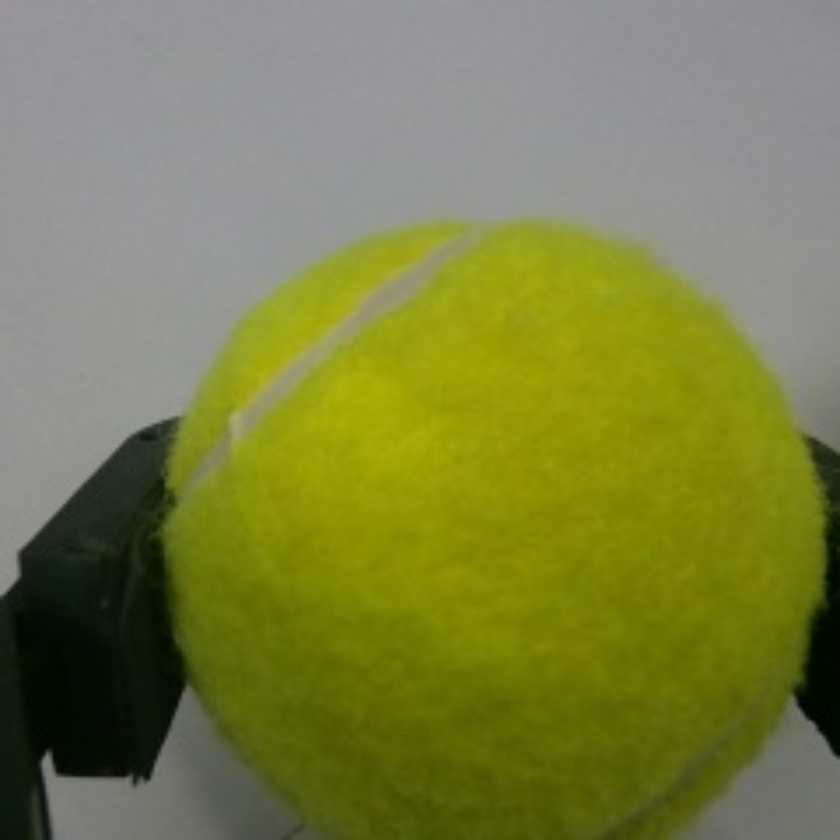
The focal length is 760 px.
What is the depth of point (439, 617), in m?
0.060
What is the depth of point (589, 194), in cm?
18.6
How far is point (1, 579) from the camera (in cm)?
13.8
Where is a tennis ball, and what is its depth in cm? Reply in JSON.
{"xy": [491, 533], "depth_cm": 6.0}
